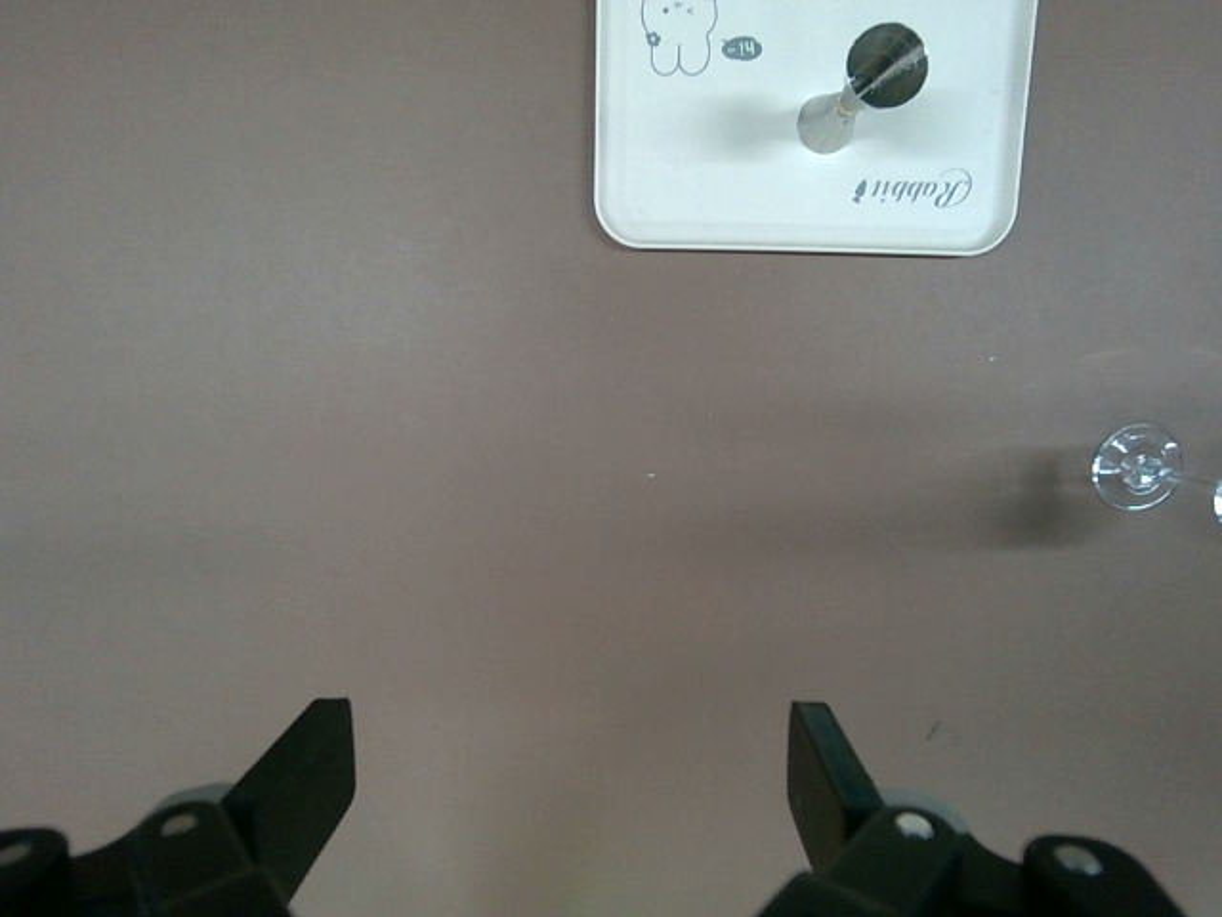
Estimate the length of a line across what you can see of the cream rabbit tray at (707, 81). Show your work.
Real size ≈ 30.9 cm
Edges: (597, 121), (1025, 128)
Size in pixels = √((1025 − 597)² + (128 − 121)²) = 428 px
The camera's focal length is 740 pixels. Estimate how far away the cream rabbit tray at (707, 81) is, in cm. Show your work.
Depth = focal length × real size / size in pixels = 740 × 30.9 / 428 = 53.4 cm
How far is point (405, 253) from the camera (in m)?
0.543
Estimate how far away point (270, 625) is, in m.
0.589
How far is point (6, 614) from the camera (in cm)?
58.3
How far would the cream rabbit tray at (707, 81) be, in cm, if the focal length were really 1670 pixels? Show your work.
Depth = focal length × real size / size in pixels = 1670 × 30.9 / 428 = 120.6 cm
